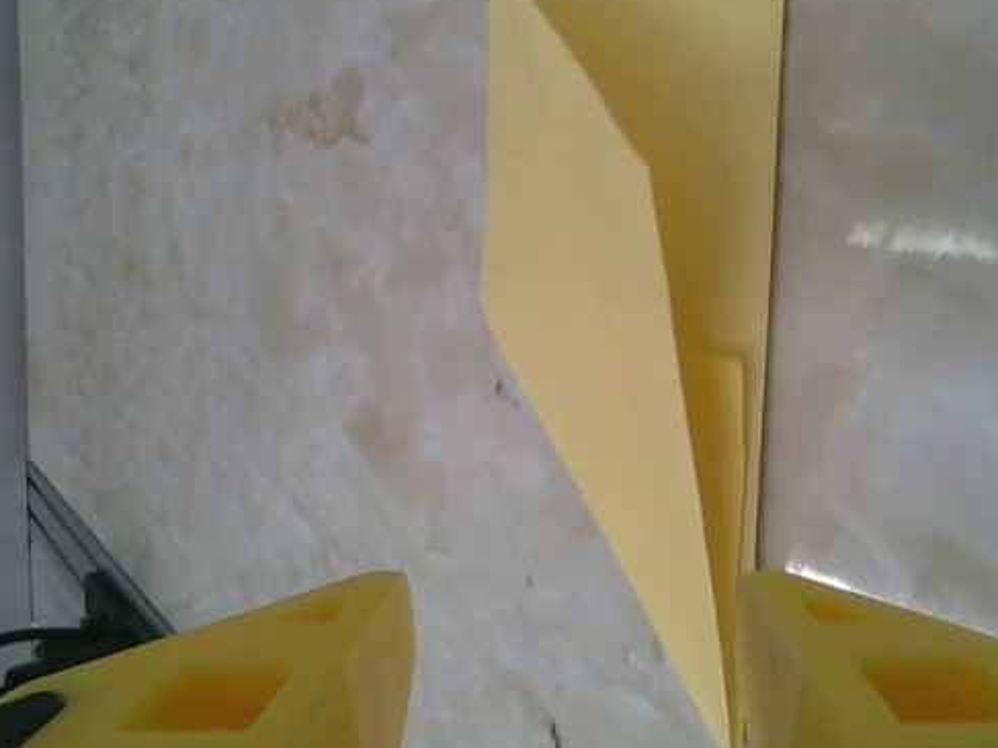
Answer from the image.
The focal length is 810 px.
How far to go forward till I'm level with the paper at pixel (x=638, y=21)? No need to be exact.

13 centimeters

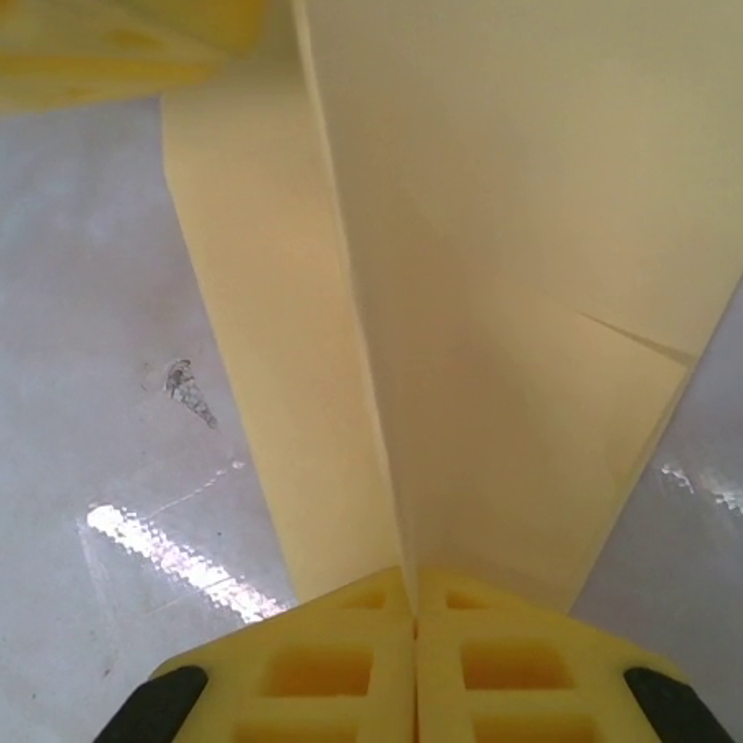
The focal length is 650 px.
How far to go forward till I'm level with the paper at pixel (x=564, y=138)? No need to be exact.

3 centimeters

